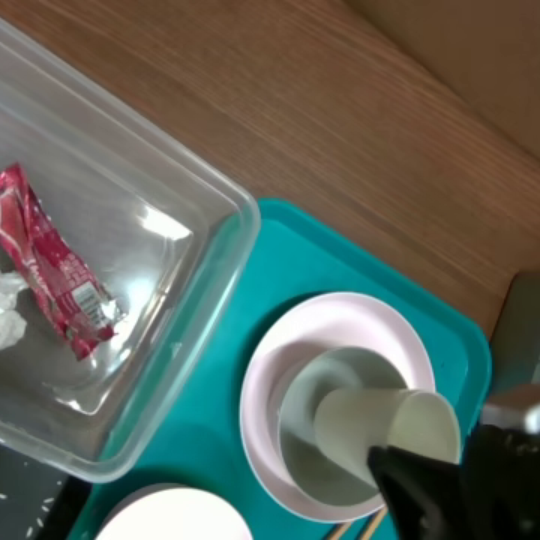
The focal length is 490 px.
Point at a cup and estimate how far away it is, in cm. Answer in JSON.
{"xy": [375, 417], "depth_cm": 32.5}
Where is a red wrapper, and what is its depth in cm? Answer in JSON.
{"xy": [75, 302], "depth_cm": 34.1}
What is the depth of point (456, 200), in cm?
48.5
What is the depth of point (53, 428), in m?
0.338
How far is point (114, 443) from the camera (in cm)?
33.6
